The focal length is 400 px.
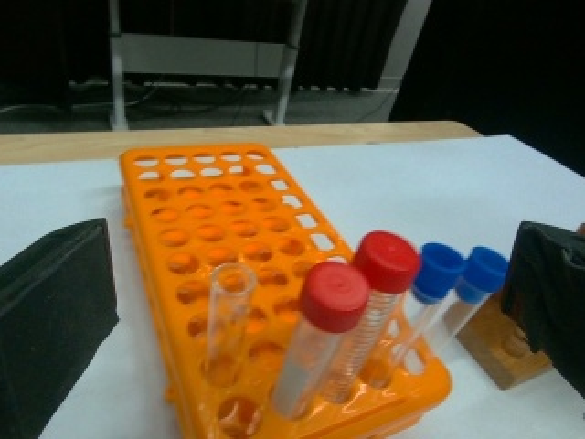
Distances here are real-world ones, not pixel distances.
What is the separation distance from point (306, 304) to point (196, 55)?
1.73m

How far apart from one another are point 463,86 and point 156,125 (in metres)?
1.25

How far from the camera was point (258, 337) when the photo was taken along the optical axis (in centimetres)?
19.0

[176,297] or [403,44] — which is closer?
[176,297]

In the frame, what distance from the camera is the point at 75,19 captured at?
5.821 ft

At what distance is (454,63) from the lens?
1.37 metres

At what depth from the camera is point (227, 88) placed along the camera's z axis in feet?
7.43

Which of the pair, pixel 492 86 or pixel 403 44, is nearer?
pixel 492 86

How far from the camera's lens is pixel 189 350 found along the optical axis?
6.90 inches

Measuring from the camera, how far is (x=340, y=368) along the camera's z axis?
159 millimetres

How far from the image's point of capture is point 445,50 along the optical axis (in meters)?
1.39

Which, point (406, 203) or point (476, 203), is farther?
point (476, 203)

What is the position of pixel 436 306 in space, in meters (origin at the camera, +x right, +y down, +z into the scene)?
(0.054, 0.033, 0.154)

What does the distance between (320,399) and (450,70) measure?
144.2cm

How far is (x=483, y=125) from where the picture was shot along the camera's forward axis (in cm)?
129.2

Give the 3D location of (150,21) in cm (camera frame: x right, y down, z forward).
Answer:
(-63.8, -89.2, 174.5)

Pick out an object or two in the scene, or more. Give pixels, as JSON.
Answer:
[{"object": "orange rack", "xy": [249, 266]}]

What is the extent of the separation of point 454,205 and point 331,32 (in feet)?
7.14
